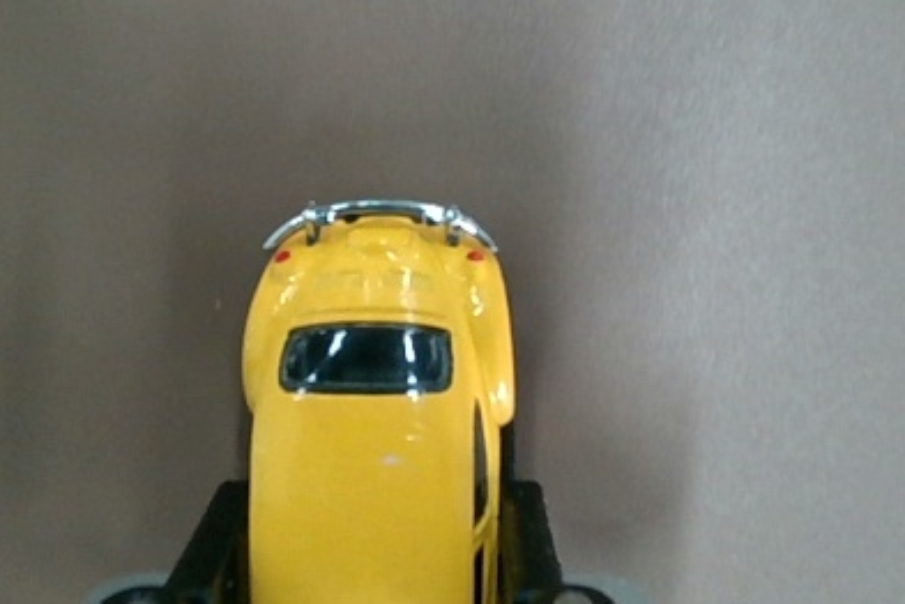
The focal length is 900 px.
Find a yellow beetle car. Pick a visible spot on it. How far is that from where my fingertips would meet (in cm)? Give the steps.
Where the fingertips would meet: pixel (377, 530), depth ≈ 16.4 cm
Yellow beetle car: pixel (376, 344), depth ≈ 12.8 cm
Forward = object depth - fingertip depth = 12.8 - 16.4 = -3.6 cm
Right of the fingertips ≈ 0.2 cm
Down from the fingertips ≈ -4.1 cm
Total distance = sqrt(forward^2 + right^2 + down^2) = sqrt((-3.6)^2 + 0.2^2 + (-4.1)^2) = 5.5 cm
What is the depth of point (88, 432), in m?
0.166
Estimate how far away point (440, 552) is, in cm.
12.7
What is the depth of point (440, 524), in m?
0.127
